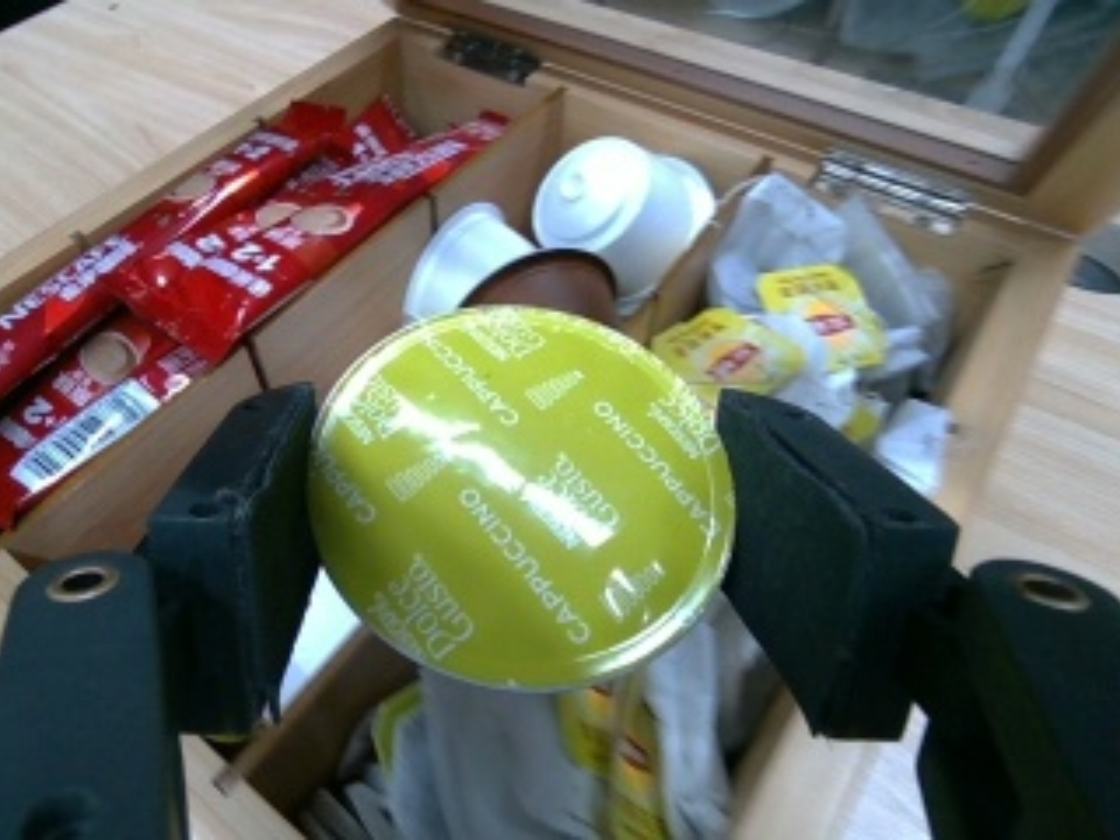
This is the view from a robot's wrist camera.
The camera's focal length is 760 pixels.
Any idea how wide the glazed lid at <519, 495> is?
Options: 14 millimetres | 7 millimetres | 25 millimetres | 47 millimetres
Answer: 47 millimetres
How far off is the glazed lid at <519, 495> from whoever took this picture?
Options: 34 millimetres | 82 millimetres | 52 millimetres
Answer: 82 millimetres
